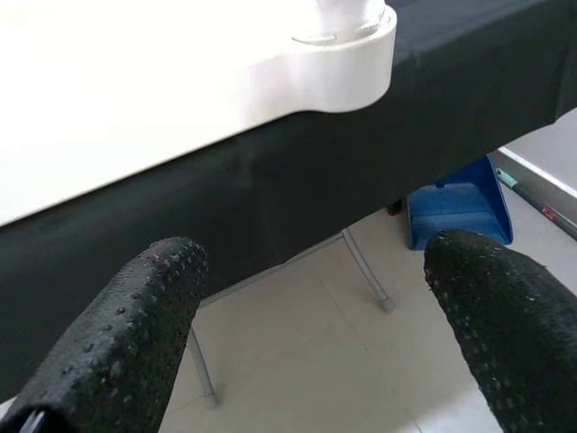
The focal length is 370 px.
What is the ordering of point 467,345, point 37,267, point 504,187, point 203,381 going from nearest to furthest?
1. point 467,345
2. point 37,267
3. point 203,381
4. point 504,187

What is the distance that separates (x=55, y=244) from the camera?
0.659 ft

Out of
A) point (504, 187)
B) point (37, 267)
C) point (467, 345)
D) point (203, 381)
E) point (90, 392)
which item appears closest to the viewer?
point (90, 392)

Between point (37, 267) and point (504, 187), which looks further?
point (504, 187)

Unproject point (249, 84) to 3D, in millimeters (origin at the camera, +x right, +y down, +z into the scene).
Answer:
(-22, -71, 197)

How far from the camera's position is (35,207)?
0.646 feet

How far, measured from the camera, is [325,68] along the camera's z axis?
187 millimetres

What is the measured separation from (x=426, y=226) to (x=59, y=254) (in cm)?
91.4

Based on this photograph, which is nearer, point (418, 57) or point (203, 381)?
point (418, 57)

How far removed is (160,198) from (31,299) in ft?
0.28

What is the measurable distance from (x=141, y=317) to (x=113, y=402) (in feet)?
0.04

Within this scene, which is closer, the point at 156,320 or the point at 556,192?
the point at 156,320

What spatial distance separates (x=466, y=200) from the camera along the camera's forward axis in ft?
3.30

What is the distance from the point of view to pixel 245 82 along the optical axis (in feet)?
0.65

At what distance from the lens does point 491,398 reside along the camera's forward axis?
73 millimetres

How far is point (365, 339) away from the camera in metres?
0.85

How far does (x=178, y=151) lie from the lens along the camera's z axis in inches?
7.94

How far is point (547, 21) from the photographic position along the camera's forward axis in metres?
0.24

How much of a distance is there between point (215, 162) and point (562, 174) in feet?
3.50

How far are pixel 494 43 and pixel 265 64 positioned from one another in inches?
6.06

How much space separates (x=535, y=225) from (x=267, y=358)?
30.98 inches

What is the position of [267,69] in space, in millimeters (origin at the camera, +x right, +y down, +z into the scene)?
(-12, -78, 194)

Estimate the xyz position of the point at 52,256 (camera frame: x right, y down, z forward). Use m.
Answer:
(-0.129, 0.022, 0.198)
